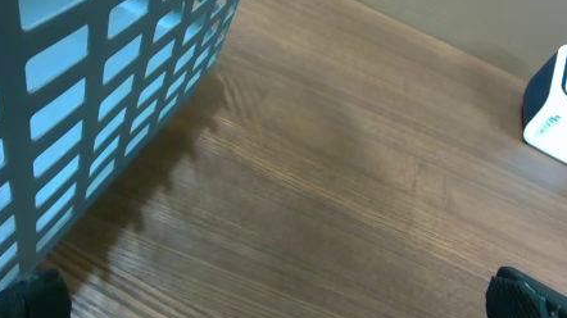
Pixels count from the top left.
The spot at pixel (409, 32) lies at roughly 59.1 cm from the camera.
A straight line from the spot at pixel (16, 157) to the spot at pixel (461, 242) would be 33.8 cm long.
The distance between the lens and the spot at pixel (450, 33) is 60.3 cm.
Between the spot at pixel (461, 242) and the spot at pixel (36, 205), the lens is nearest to the spot at pixel (36, 205).
